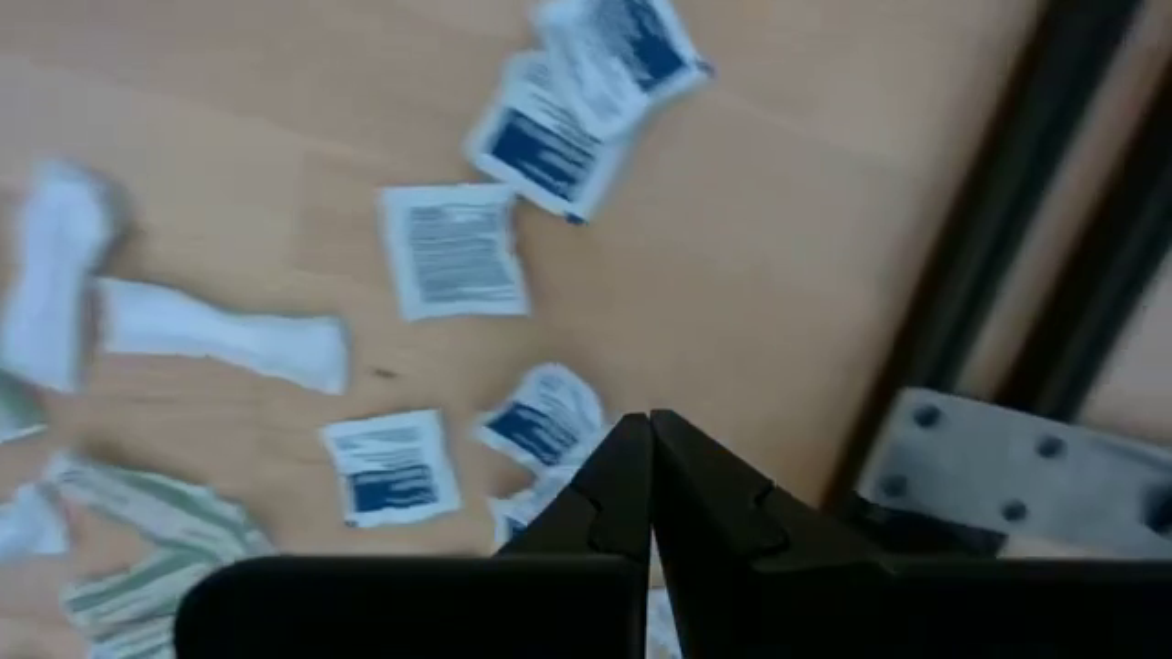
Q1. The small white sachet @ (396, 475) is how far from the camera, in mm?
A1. Around 245 mm

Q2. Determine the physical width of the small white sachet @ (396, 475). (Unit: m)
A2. Around 0.047 m

